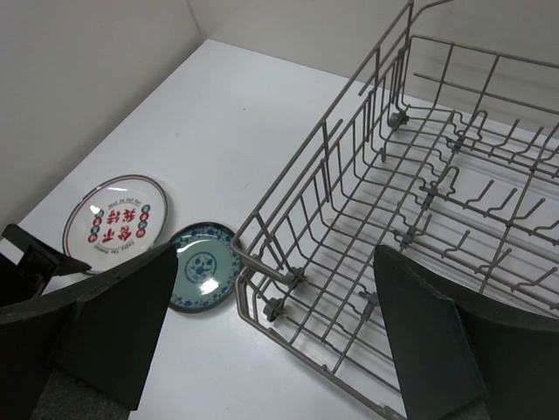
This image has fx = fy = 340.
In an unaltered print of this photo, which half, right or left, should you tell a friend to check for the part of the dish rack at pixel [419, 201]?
Right.
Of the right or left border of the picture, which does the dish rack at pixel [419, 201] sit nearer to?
Right.
